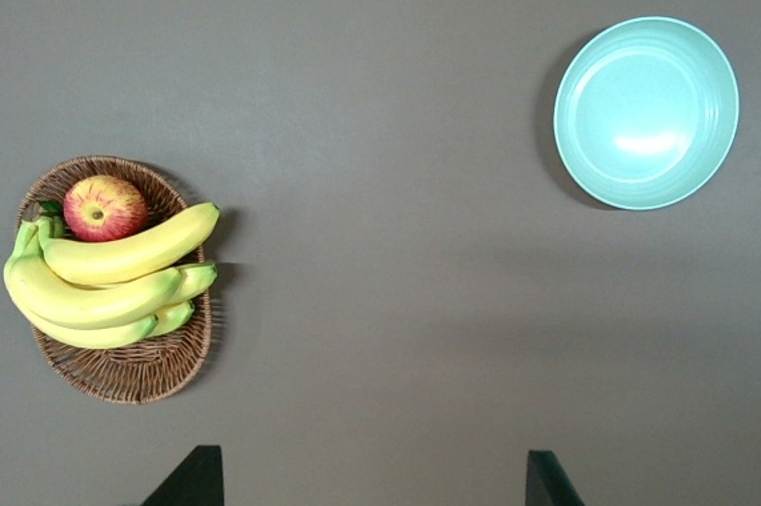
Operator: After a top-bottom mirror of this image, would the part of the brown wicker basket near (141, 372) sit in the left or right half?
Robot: left
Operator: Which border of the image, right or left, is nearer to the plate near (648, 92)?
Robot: right
